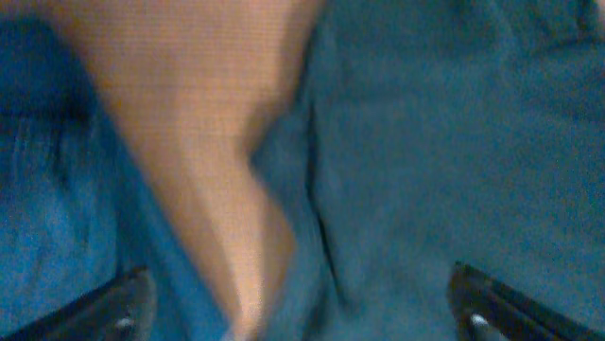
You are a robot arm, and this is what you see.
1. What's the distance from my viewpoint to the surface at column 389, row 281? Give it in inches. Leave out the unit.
8.2
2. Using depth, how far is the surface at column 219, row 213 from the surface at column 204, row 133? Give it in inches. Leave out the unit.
1.9
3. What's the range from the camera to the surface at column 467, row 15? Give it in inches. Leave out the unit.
7.4
